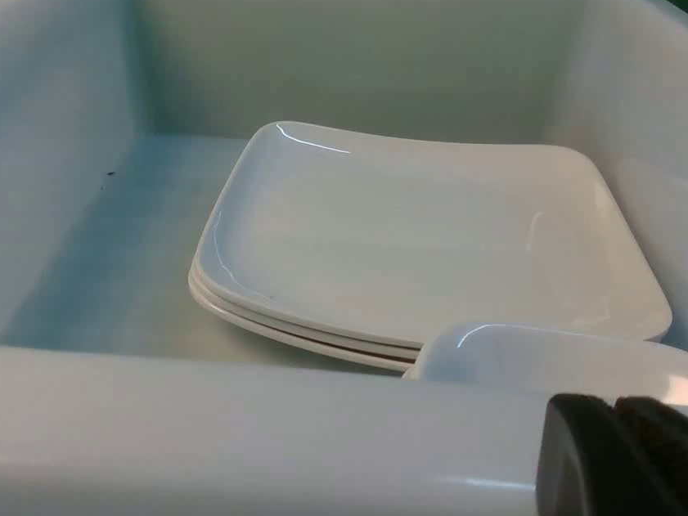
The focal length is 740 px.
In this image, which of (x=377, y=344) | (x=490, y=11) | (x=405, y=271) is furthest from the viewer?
(x=490, y=11)

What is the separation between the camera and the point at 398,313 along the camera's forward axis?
1.198 feet

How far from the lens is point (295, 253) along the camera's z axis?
1.309 ft

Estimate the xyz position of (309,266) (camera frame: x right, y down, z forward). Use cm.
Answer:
(-1.8, 0.5, 39.1)

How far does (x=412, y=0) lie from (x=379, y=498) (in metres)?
0.462

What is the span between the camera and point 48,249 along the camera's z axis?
1.393 ft

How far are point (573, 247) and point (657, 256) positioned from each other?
1.71 inches

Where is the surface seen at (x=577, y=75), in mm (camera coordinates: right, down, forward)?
(167, -131, 542)

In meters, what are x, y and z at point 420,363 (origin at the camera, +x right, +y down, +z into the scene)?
(0.028, 0.039, 0.273)

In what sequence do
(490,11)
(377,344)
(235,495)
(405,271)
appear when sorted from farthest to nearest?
(490,11), (405,271), (377,344), (235,495)

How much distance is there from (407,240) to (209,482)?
0.310m

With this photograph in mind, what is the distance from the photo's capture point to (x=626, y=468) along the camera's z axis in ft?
0.319

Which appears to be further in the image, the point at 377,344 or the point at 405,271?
the point at 405,271

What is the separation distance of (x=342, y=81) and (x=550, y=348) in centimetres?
32.6

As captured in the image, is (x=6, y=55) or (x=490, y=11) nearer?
(x=6, y=55)

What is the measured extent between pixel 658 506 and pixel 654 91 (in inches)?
15.70

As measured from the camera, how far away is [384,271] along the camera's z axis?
1.302 ft

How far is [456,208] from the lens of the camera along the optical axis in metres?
0.459

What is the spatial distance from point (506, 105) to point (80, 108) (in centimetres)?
30.8

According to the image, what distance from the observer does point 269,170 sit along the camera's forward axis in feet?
1.535

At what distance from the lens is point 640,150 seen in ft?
1.478

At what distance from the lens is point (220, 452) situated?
0.420 feet

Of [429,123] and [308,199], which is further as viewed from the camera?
[429,123]
